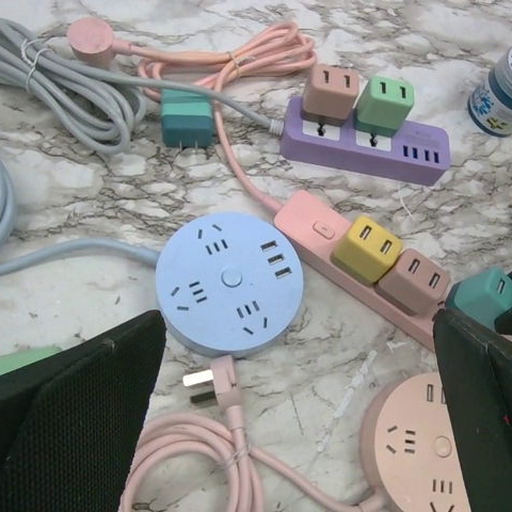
**Question:** If this image were displayed normally, would the pink plug show up on the right or left half?
**Answer:** Left.

**Question:** Where should a robot be, right or left of the pink plug, to pull it away from the side edge of the picture it's nearest?
**Answer:** Right.

